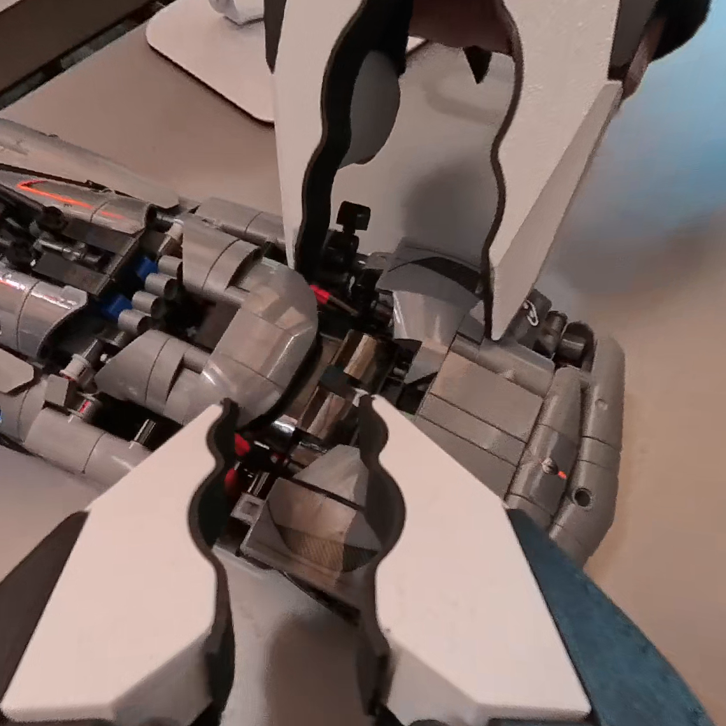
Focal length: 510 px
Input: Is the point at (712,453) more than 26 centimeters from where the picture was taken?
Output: no
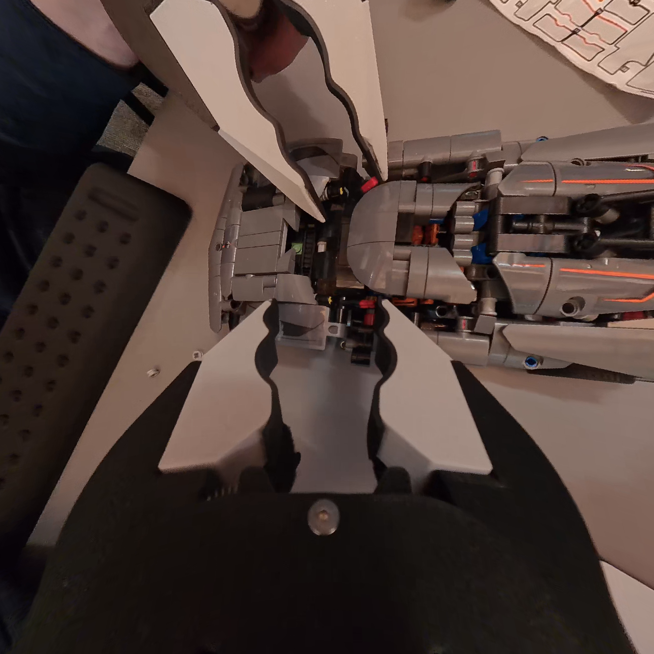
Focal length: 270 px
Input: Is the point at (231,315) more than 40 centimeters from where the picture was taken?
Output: no
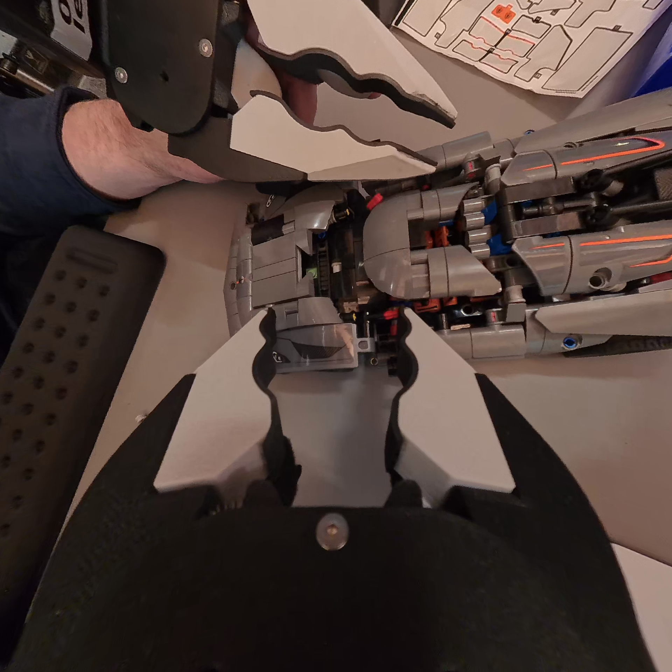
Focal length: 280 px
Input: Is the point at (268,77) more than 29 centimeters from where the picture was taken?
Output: no
